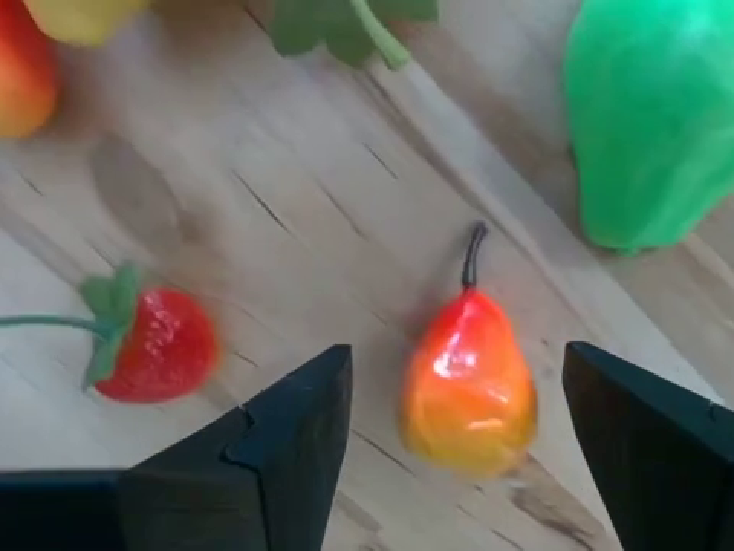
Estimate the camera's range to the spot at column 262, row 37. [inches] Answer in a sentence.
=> It's roughly 4.2 inches from the lens.
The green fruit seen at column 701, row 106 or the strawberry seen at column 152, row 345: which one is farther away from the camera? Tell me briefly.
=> Farther: the strawberry
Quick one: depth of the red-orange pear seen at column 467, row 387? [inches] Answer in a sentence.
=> I'd estimate 3.8 inches.
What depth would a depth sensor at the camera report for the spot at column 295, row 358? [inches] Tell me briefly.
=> About 4.9 inches from the camera.
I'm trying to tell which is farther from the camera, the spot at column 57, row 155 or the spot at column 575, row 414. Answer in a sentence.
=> That would be the spot at column 57, row 155.
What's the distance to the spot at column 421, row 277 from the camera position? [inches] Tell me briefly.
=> Roughly 4.5 inches from the viewpoint.
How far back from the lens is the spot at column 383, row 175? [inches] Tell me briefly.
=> Approximately 4.3 inches.
